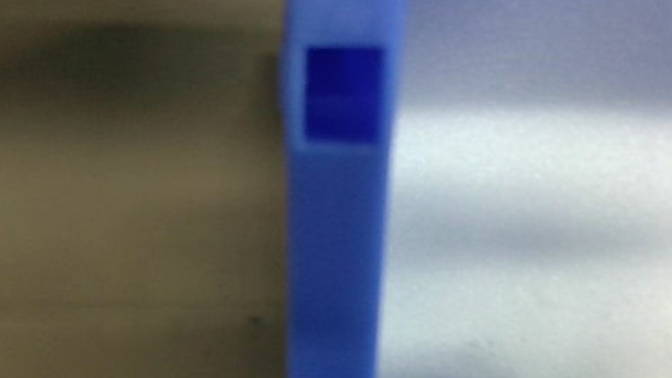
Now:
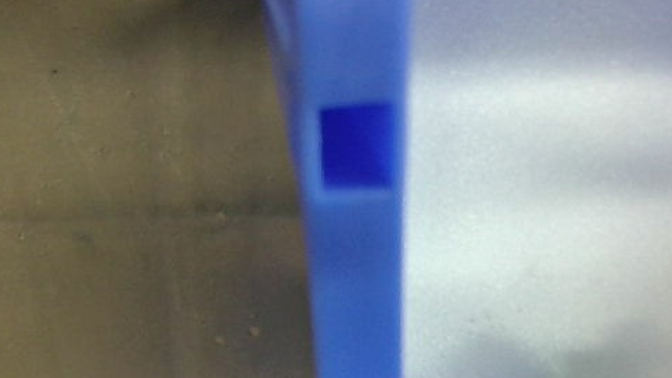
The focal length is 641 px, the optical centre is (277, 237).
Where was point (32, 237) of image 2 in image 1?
hidden
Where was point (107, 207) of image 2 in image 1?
hidden
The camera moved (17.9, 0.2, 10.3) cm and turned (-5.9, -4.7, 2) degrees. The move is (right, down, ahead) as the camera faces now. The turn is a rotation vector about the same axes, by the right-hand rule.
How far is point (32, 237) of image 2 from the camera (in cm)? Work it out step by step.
Same point in image 1: hidden, so can't triangulate
Depth ≈ 22.7 cm
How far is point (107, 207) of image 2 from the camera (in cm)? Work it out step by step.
Same point in image 1: hidden, so can't triangulate
Depth ≈ 22.4 cm
